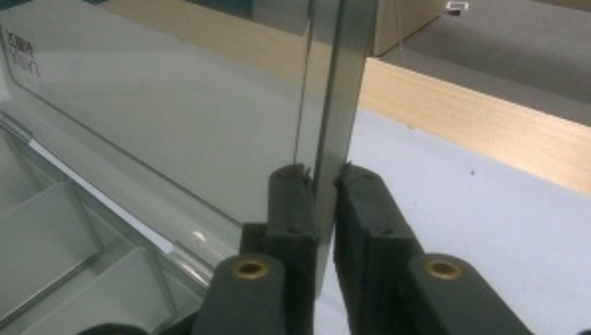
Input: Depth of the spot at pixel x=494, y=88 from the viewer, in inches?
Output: 62.1 inches.
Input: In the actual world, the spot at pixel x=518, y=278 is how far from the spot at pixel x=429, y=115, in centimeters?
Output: That's roughly 14.7 centimeters.
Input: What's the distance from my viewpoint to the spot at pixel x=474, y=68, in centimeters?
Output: 168.9 centimeters, roughly.
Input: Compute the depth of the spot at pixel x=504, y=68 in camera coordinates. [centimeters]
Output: Estimated at 168.4 centimeters.
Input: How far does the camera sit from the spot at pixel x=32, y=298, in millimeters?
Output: The depth is 161 millimeters.
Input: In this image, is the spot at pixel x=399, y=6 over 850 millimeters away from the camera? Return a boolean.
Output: True
